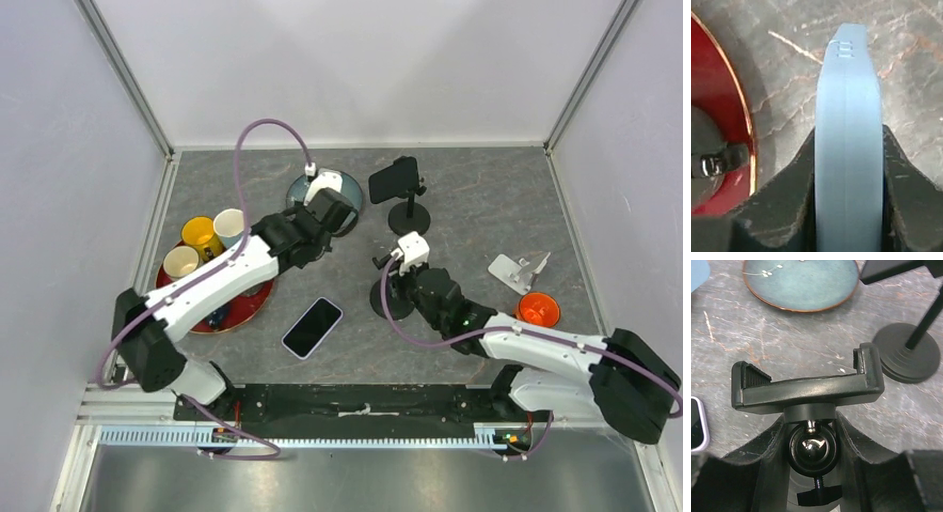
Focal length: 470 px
Looking at pixel (x=869, y=27) and the pale blue phone near (x=849, y=183), the camera sits closer to the pale blue phone near (x=849, y=183).
From the viewpoint of this photo, pixel (x=933, y=130) is 0.329 metres away.
The camera is separated from pixel (x=751, y=201) by 0.091 metres.
From where the picture was taken, pixel (x=893, y=157) is about 0.113 metres away.
From the look of it, pixel (x=767, y=142) is 0.364 metres from the camera.
The range from the camera to pixel (x=753, y=68) is 0.361 metres.
